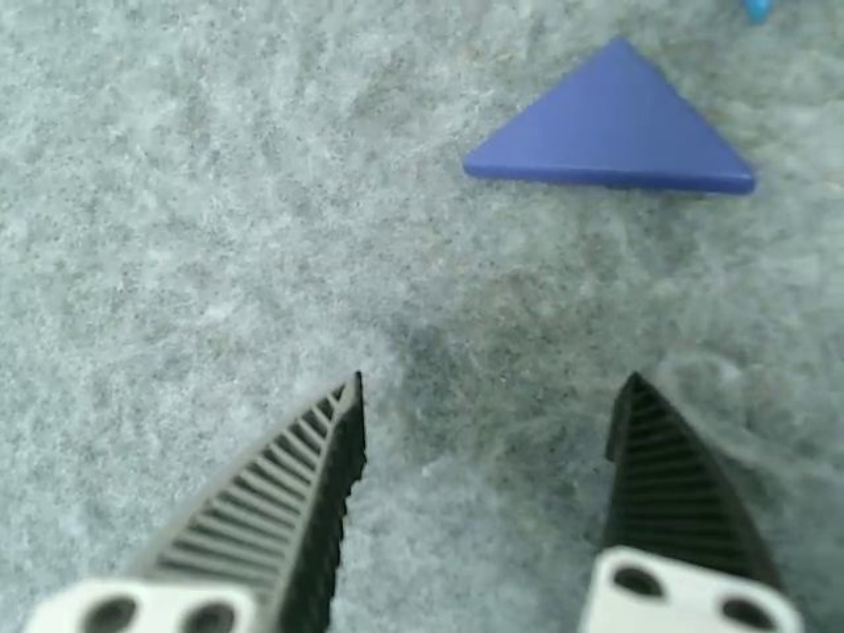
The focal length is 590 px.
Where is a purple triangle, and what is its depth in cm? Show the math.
Position in the image: (612, 125)
Opposite edges: (609, 186), (619, 37)
Span in pixels = √((619 − 609)² + (186 − 37)²) = 149 px
True span ≈ 3.3 cm
Depth = focal length × true span ÷ span in pixels = 590 × 3.3 ÷ 149 = 13.1 cm
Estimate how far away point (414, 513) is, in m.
0.140
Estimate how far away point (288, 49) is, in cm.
16.7
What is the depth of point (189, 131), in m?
0.174
